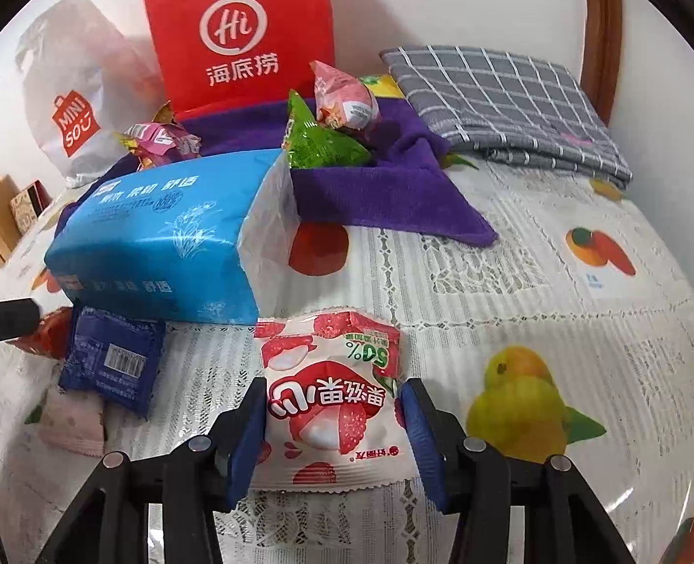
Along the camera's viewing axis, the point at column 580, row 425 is ten centimetres out.
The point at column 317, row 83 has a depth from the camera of twenty-three centimetres.
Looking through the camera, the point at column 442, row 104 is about twenty-seven centimetres away.
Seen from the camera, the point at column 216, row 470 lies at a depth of six centimetres.
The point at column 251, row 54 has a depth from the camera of twenty-eight centimetres.
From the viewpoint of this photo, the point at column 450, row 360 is thirteen centimetres away.
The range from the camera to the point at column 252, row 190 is thirteen centimetres.
